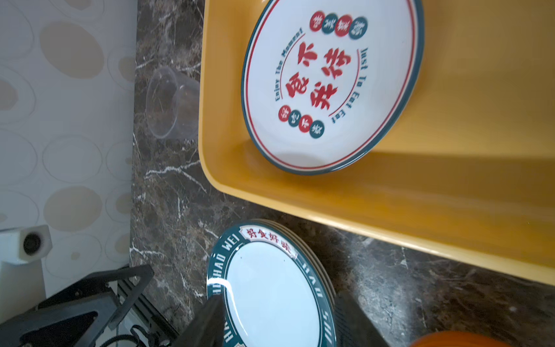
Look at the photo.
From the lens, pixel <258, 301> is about 29.5 cm away.
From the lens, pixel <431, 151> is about 18.4 cm away.
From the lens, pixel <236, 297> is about 32.0 cm away.
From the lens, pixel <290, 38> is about 25.5 cm away.
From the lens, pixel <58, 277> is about 52.3 cm away.
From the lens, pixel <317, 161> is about 22.6 cm away.
